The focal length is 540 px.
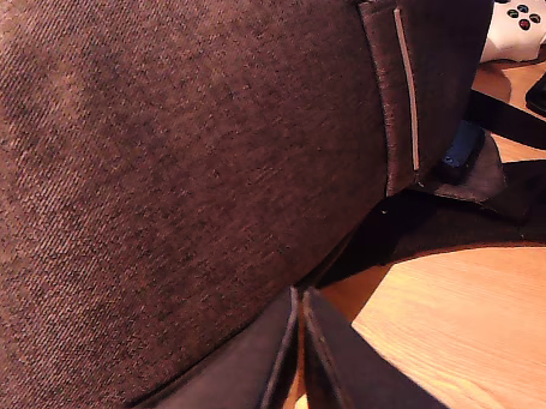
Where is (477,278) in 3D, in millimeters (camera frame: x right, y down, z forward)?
(136, 50, 361)

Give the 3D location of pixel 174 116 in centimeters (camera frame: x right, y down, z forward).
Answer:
(-3.9, -3.5, 21.4)

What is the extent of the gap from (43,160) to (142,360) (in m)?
0.086

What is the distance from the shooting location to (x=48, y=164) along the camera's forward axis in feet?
0.631

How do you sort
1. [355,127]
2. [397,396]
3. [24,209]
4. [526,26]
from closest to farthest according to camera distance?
[397,396]
[24,209]
[355,127]
[526,26]

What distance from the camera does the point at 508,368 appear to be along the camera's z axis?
32.2 centimetres

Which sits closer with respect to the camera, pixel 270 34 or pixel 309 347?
pixel 309 347

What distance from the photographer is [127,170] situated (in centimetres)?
20.5

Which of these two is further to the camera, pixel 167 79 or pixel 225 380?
pixel 167 79

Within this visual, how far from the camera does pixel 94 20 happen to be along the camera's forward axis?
20.2 cm

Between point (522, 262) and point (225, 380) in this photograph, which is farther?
point (522, 262)

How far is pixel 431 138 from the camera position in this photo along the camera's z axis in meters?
0.330

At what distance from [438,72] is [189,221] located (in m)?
0.184

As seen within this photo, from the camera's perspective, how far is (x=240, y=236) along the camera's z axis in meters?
0.237

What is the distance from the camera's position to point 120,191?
204mm

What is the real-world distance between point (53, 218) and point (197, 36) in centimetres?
9.1

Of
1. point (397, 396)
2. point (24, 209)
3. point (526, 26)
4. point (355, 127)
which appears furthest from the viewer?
point (526, 26)

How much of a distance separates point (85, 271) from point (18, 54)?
8.0cm

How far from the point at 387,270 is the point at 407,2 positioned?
0.172 meters

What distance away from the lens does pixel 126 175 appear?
20.5 centimetres

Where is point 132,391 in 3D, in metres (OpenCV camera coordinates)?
(-0.055, 0.073, 0.218)

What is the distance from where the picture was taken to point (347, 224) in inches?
11.54

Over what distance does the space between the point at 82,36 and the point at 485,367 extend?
28.0 centimetres
